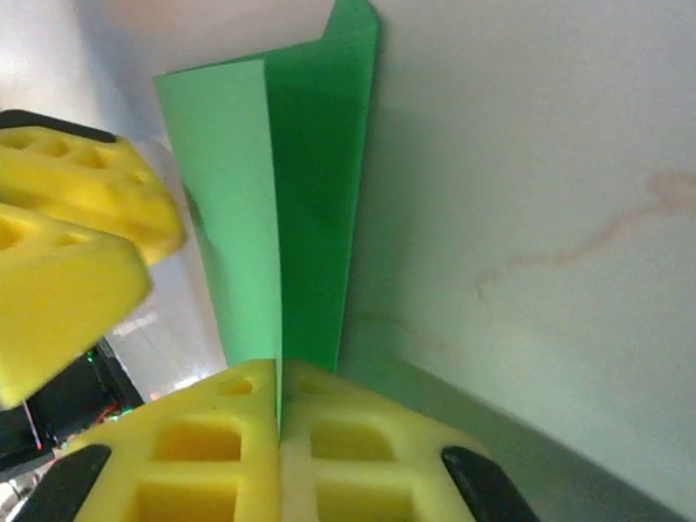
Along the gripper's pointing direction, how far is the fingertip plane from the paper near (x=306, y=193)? 0.3 in ahead.
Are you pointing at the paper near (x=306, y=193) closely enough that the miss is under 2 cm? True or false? False
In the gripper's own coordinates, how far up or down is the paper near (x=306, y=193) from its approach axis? Move 1.3 in up.
